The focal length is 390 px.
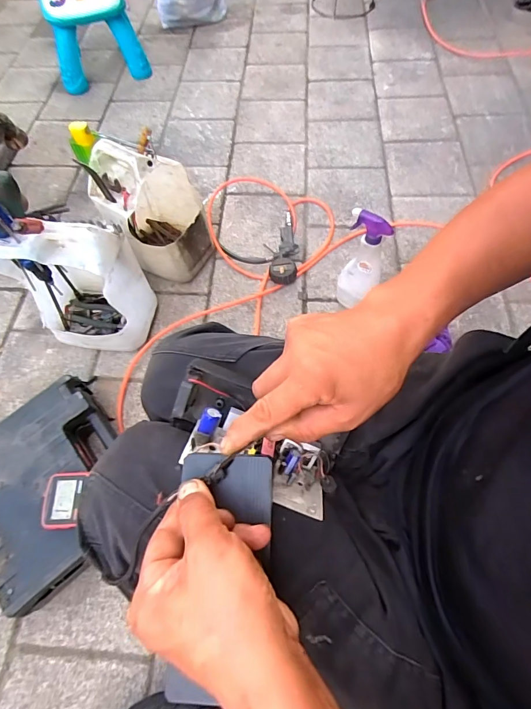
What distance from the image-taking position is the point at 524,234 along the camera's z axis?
33.1cm

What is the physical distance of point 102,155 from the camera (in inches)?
30.84

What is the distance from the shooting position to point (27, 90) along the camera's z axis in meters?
1.305

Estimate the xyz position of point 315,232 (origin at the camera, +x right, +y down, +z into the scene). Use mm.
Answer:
(142, -352, 1100)

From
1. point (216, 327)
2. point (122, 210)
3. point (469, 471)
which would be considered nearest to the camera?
point (469, 471)

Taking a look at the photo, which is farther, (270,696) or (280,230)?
(280,230)

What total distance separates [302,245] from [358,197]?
0.887ft

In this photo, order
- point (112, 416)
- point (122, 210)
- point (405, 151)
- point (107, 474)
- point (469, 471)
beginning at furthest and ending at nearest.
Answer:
point (405, 151) → point (112, 416) → point (122, 210) → point (107, 474) → point (469, 471)

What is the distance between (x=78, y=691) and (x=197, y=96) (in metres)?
1.622

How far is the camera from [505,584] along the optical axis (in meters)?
0.240

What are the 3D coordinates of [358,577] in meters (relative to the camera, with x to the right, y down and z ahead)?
(0.076, 0.181, 0.335)

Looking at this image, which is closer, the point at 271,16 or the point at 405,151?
the point at 405,151

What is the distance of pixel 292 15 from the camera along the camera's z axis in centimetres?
157.3

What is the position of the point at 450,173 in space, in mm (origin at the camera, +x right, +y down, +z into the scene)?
(572, -565, 1182)

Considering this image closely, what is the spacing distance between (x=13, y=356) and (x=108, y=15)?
108.2 centimetres

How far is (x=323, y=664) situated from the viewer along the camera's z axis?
309 mm

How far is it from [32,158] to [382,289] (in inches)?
52.48

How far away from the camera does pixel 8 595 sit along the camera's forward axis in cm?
65.6

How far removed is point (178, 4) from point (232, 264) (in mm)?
1195

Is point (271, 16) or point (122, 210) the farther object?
point (271, 16)

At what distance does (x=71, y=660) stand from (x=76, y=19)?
1.584 metres

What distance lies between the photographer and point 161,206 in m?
1.044

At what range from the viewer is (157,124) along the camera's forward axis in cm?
129.0
